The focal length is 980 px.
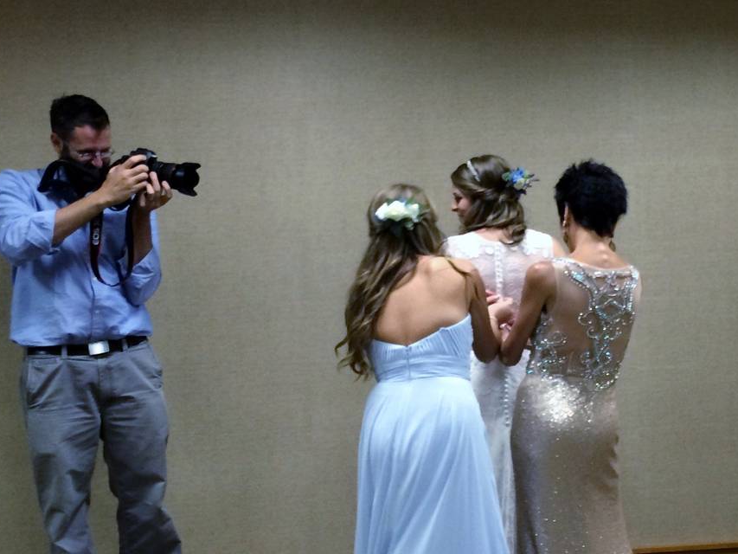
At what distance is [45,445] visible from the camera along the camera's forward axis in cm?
301

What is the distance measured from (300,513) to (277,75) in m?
1.78

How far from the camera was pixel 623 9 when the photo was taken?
432 cm

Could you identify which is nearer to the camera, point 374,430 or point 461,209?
point 374,430

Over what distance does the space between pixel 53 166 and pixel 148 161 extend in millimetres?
300

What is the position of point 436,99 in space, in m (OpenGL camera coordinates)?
(0.28, 0.75, -4.12)

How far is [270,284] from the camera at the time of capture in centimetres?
395

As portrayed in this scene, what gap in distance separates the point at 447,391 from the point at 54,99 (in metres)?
1.81

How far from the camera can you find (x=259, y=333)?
3938mm

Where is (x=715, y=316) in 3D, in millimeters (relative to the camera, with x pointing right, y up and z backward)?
(1567, -178, -4405)

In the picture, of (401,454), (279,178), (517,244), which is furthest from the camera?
(279,178)

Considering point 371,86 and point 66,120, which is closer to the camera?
point 66,120

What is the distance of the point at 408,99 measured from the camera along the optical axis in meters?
4.09

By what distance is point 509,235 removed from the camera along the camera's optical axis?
130 inches

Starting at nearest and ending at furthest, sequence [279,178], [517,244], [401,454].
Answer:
[401,454], [517,244], [279,178]

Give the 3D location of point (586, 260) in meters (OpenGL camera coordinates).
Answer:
(0.64, 0.05, -2.88)

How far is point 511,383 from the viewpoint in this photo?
3.31 metres

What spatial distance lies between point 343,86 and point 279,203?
0.55m

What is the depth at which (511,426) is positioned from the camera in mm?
3052

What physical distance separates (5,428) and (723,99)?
11.0 feet

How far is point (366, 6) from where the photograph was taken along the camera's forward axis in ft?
13.2

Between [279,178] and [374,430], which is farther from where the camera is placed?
[279,178]

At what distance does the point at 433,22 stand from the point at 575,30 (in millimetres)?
651
